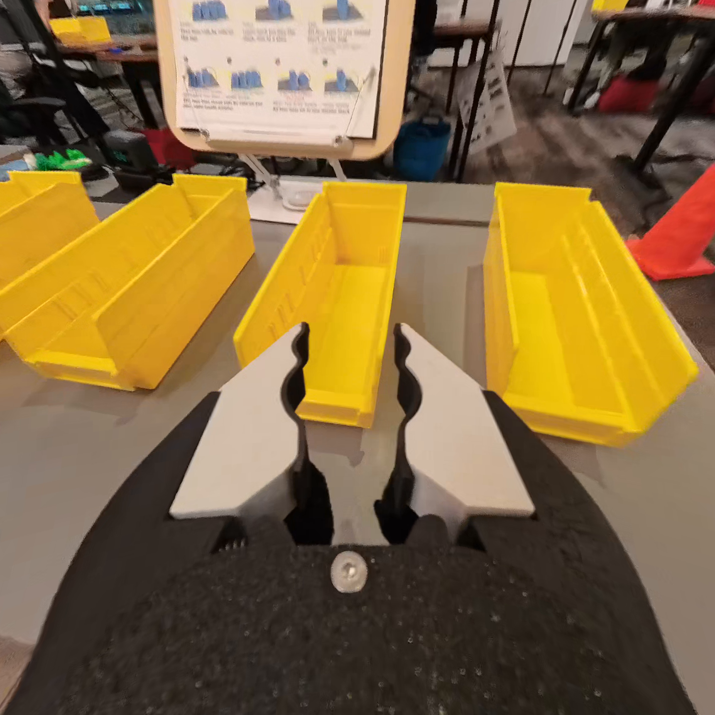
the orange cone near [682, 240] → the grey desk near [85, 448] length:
6.7 feet.
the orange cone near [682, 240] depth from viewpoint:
4.4 feet.
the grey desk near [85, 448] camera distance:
0.9 feet.
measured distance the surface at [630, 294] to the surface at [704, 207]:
5.4 feet.
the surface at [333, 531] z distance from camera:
0.7 feet.
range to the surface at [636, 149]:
8.4 feet.
